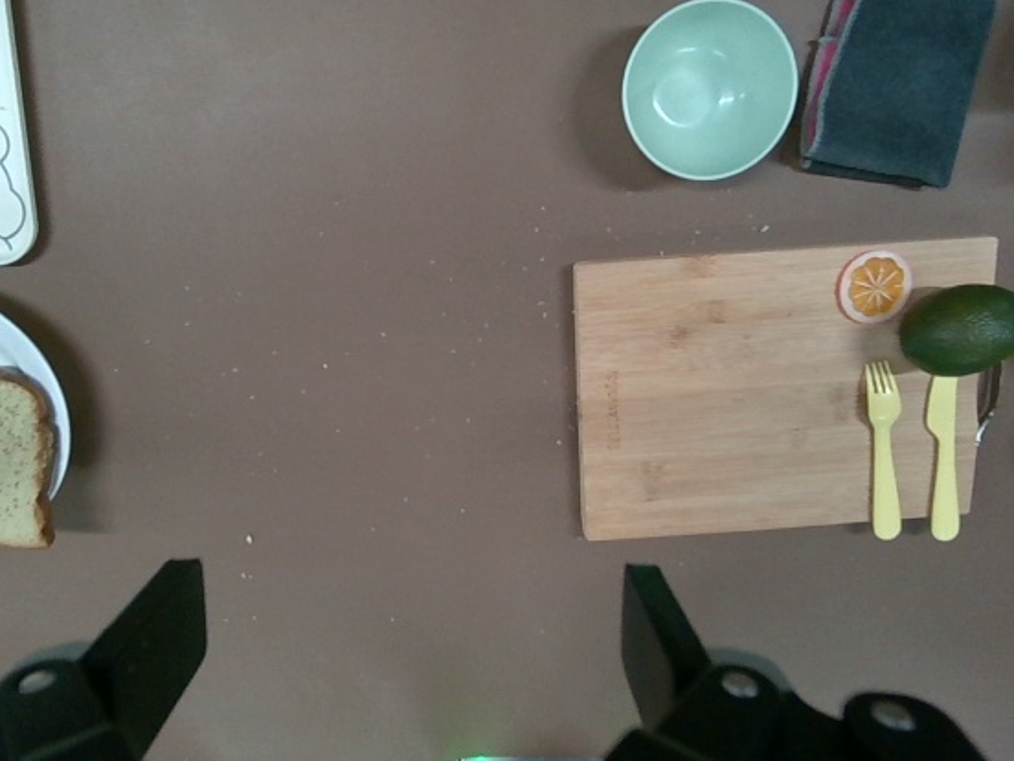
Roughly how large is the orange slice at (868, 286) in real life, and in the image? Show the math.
Actual size ≈ 5.7 cm
Edge pixels: (838, 286), (912, 286)
Apparent size = 912 − 838 = 74 px
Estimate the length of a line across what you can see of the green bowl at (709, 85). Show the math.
Actual size ≈ 11.6 cm
Edge pixels: (623, 88), (796, 88)
Apparent size = 796 − 623 = 173 px
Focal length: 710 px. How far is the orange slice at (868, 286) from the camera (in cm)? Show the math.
Distance from the camera = focal length × actual size ÷ apparent size = 710 × 5.7 ÷ 74 = 54.7 cm
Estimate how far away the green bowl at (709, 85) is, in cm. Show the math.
Distance from the camera = focal length × actual size ÷ apparent size = 710 × 11.6 ÷ 173 = 47.6 cm
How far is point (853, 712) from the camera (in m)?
0.098
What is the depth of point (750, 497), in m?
0.593
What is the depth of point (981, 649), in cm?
64.0
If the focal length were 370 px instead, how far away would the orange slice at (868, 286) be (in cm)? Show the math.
Distance from the camera = focal length × actual size ÷ apparent size = 370 × 5.7 ÷ 74 = 28.5 cm
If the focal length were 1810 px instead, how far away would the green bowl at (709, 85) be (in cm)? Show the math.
Distance from the camera = focal length × actual size ÷ apparent size = 1810 × 11.6 ÷ 173 = 121.4 cm
